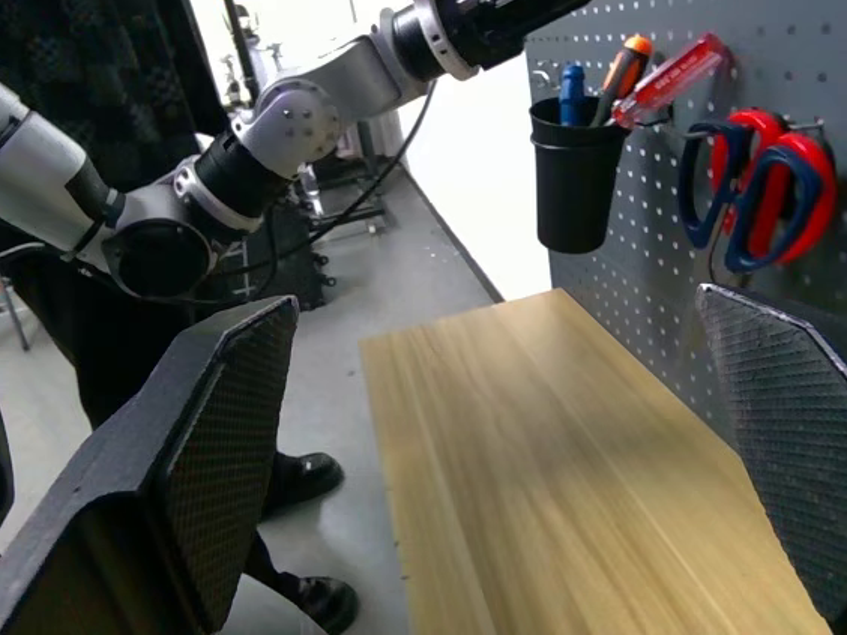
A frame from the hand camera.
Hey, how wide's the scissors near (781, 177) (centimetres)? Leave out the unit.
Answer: 9.1
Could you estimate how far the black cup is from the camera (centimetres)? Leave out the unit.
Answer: 45.4
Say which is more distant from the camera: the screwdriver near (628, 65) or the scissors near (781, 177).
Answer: screwdriver
